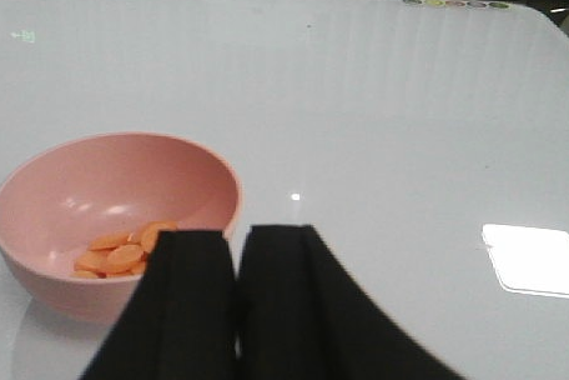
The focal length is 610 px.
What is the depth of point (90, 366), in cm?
7.9
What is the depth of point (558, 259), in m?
0.37
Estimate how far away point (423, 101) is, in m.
0.55
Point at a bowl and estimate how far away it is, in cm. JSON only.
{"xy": [94, 186], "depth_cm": 38.8}
